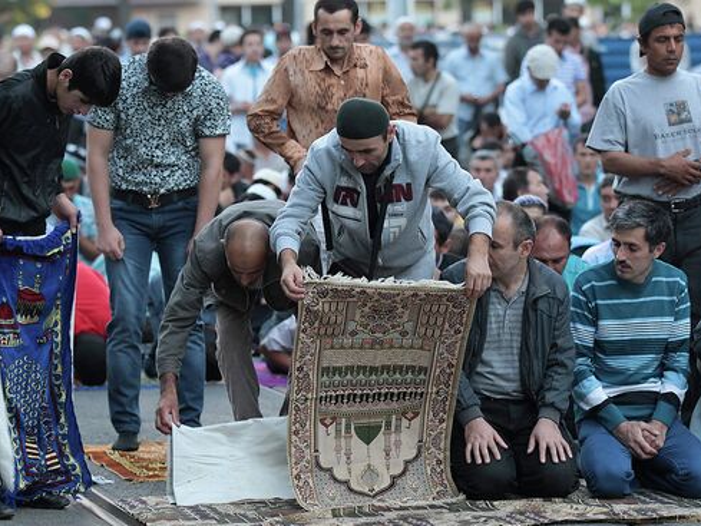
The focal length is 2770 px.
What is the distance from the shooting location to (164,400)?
38.2ft

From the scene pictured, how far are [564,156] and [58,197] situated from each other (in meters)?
11.2

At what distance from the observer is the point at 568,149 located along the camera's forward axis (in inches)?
881

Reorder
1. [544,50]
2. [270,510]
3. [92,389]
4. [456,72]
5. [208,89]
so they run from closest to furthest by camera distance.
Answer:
[270,510] < [208,89] < [92,389] < [544,50] < [456,72]

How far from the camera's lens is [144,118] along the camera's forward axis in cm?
1312

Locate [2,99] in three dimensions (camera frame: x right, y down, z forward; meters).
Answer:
(-1.35, -0.63, 10.73)

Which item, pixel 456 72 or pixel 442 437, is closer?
pixel 442 437

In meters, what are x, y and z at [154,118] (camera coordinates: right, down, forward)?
(-0.93, -0.69, 13.13)

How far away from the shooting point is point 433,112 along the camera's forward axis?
81.7 ft

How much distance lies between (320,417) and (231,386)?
1.29 meters

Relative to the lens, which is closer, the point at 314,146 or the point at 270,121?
the point at 314,146

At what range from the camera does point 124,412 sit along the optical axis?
13.2 metres

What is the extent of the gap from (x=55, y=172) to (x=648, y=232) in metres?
2.71

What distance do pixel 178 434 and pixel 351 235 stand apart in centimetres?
110

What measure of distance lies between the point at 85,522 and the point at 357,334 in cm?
134

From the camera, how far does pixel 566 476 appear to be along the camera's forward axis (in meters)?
11.5

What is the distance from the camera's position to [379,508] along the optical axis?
36.7ft

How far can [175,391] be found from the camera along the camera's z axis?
38.5 feet

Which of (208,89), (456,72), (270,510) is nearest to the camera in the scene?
(270,510)

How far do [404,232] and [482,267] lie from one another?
2.25ft

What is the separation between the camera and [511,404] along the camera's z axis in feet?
39.1

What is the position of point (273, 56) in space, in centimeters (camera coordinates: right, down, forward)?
(-94, -250, 3356)
